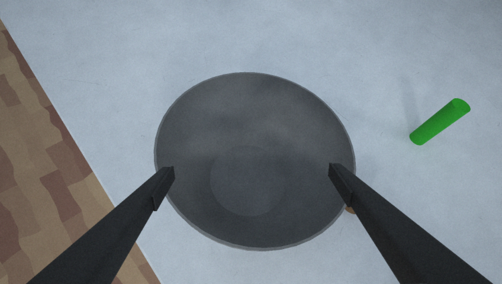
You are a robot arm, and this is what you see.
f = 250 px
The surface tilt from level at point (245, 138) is 46°.
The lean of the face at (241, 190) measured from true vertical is 90°.
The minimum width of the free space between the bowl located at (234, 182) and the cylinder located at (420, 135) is 5.3 inches.
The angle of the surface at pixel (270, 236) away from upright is 31°.
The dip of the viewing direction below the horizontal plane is 58°.
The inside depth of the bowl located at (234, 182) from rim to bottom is 2.7 inches.
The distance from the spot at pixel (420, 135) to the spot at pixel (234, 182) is 8.9 inches.
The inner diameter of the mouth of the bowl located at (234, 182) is 5.8 inches.
